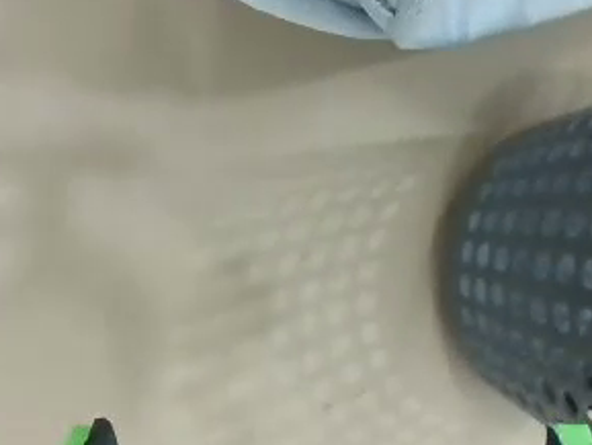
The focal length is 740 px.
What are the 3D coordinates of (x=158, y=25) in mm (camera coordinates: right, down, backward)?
(-77, -109, -400)

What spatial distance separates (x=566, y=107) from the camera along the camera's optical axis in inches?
19.43

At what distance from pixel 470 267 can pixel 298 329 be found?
0.354ft

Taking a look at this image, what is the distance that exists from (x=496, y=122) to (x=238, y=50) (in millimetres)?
178

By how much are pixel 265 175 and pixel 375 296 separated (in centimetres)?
10.2

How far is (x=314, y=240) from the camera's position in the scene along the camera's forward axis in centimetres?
43.8

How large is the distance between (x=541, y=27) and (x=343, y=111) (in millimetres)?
164

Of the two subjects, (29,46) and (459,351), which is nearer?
(29,46)

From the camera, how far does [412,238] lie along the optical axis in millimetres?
459

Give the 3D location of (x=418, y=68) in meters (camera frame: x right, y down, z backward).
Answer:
(0.076, -0.096, -0.455)

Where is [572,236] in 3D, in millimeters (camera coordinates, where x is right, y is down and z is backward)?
(128, 6, -329)

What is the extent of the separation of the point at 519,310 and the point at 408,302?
0.329 feet

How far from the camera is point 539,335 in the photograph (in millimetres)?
353

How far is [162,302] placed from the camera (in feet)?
1.35

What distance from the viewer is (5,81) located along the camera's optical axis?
1.229ft

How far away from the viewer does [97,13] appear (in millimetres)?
389

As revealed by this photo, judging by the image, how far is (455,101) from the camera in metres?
0.47

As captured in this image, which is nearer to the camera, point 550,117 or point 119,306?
point 119,306

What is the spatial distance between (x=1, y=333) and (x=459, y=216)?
0.28m

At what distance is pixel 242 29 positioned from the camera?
417 mm
